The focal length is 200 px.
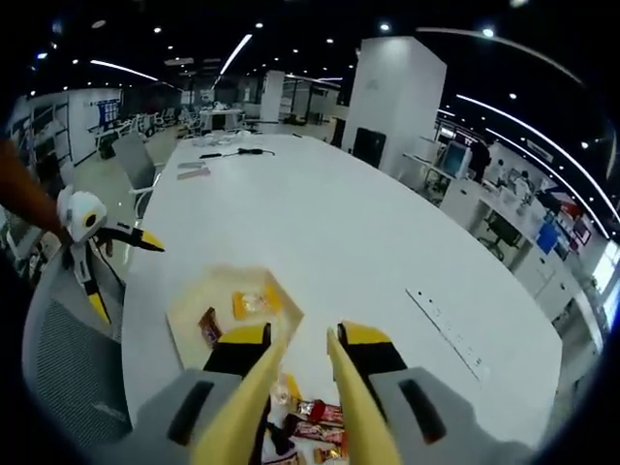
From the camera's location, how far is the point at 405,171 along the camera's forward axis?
9.236 feet

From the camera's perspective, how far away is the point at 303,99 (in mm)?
5614

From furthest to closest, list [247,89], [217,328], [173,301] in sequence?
[247,89]
[173,301]
[217,328]

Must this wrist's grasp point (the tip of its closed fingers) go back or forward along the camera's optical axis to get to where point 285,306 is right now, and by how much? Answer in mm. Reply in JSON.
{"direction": "forward", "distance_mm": 196}

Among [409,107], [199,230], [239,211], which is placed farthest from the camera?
[409,107]

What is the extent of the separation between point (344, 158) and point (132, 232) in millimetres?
1248

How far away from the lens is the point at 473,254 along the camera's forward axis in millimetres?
585

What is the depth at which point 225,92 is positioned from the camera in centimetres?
482.8

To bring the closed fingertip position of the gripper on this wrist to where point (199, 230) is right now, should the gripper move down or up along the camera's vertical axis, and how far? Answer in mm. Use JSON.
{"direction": "up", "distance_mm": 69}

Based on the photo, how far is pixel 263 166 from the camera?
0.904 meters

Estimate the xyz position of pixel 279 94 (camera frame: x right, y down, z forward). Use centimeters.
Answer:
(-82.6, -431.7, 514.7)

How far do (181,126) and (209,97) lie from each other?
128.7 centimetres

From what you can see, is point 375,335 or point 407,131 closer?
point 375,335

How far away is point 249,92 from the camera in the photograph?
5.084 meters

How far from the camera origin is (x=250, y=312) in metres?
0.308

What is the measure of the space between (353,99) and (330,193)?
290.5 centimetres

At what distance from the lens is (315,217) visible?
0.597 metres

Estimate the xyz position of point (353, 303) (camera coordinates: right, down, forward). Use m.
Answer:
(0.089, 0.131, 0.369)

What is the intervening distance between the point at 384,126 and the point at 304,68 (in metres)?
4.848

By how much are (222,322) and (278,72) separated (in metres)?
6.755

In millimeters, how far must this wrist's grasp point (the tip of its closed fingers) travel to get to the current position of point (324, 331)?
215

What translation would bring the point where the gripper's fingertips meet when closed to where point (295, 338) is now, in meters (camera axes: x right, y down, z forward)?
(-0.028, 0.109, 0.169)

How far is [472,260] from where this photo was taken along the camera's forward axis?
55.2 cm

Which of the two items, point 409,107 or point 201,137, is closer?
point 201,137

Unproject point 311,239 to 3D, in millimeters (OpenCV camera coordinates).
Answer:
(12, 11, 511)

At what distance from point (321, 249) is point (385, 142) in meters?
2.610
